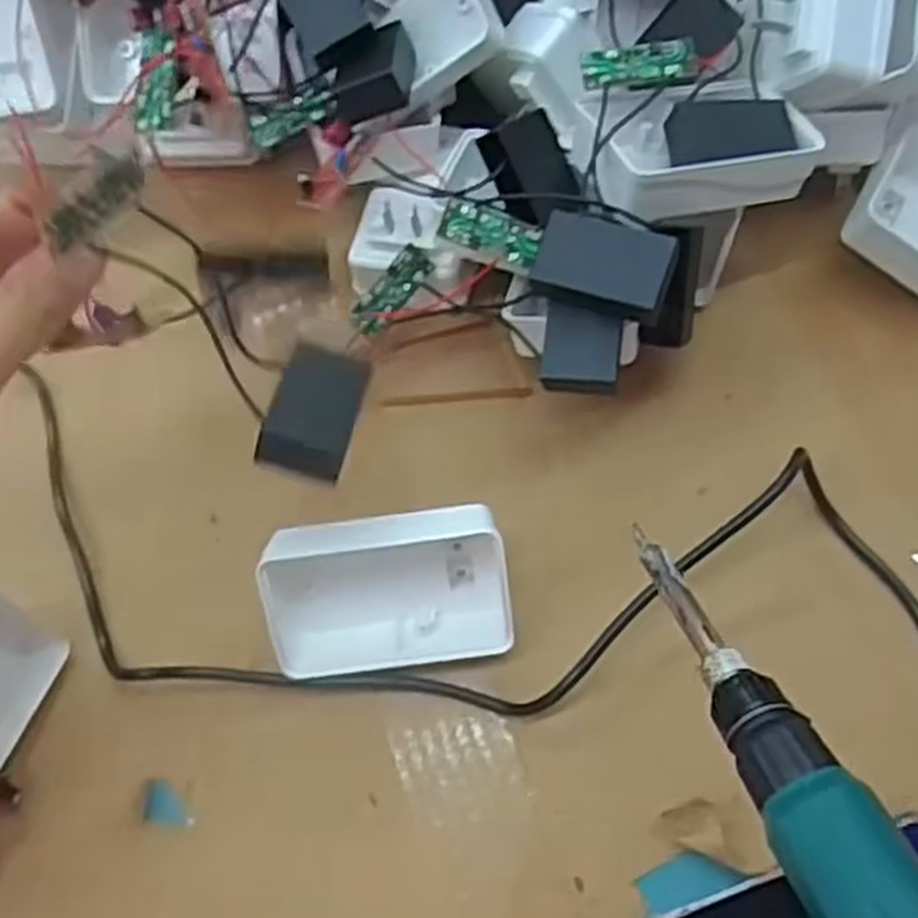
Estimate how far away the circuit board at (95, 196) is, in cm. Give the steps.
Edge pixels: (140, 158), (51, 247)
Physical size ≈ 3.6 cm
Size in the image = √((140 − 51)² + (247 − 158)²) = 126 px
Focal length ≈ 960 px
Distance from the camera = focal length × physical size ÷ size in the image = 960 × 3.6 ÷ 126 = 27.4 cm
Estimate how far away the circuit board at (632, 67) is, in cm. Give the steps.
Edge pixels: (581, 72), (698, 60)
Physical size ≈ 4.7 cm
Size in the image = √((698 − 581)² + (72 − 60)²) = 118 px
Distance from the camera = focal length × physical size ÷ size in the image = 960 × 4.7 ÷ 118 = 38.2 cm
